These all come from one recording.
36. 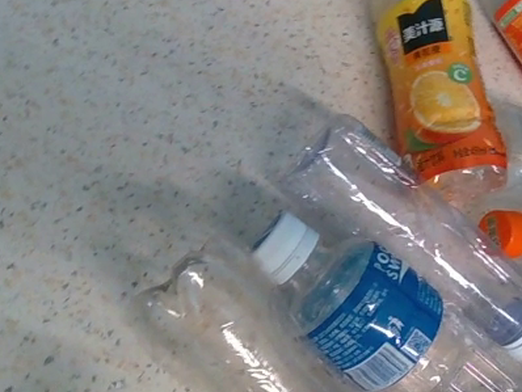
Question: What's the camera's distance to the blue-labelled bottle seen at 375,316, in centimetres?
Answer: 22.0 cm.

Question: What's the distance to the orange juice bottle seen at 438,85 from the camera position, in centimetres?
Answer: 30.4 cm.

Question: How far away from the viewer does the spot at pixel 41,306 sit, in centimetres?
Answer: 22.7 cm.

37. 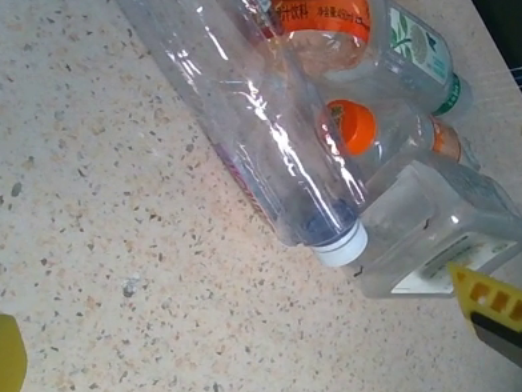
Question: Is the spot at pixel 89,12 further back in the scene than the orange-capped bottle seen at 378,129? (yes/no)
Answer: No.

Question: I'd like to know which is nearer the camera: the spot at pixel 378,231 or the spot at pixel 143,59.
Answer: The spot at pixel 143,59.

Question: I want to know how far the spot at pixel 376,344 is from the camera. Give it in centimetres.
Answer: 37.0 cm.

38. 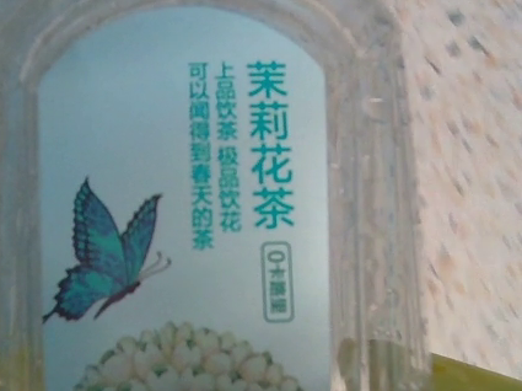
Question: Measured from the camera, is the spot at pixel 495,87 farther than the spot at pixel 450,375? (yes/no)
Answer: Yes.

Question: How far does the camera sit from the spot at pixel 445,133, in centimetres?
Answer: 12.9 cm.

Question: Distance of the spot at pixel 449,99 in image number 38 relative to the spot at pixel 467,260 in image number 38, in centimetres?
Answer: 4.2 cm.

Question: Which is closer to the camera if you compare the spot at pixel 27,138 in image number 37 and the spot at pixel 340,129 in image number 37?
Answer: The spot at pixel 27,138 in image number 37.

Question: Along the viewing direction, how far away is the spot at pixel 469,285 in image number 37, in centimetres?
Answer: 27.1 cm.

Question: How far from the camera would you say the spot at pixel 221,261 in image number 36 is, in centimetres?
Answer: 22.3 cm.

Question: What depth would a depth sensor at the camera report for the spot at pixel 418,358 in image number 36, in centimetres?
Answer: 22.3 cm.

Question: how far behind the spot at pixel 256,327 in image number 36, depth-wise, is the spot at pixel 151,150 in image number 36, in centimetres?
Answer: 6.4 cm.

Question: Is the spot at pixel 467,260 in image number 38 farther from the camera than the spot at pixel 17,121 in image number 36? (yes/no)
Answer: No.

